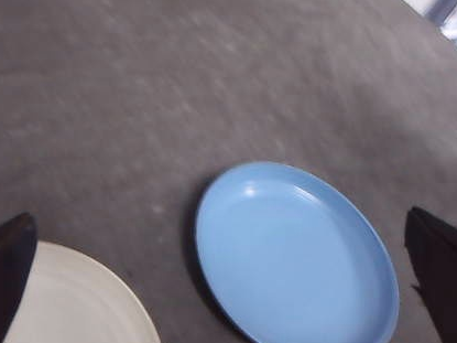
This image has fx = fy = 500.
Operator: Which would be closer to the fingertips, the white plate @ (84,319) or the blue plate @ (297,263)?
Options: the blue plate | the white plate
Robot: the white plate
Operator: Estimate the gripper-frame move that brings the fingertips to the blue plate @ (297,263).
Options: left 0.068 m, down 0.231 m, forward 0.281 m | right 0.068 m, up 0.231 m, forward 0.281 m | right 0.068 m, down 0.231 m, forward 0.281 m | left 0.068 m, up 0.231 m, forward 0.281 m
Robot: right 0.068 m, down 0.231 m, forward 0.281 m
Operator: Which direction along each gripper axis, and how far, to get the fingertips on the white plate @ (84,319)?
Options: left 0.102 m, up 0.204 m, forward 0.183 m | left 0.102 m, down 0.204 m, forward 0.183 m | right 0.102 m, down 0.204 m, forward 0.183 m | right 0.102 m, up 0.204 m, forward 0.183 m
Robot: left 0.102 m, down 0.204 m, forward 0.183 m
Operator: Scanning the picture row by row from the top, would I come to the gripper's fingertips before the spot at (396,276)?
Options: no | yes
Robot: yes
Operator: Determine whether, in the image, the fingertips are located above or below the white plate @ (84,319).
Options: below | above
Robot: above
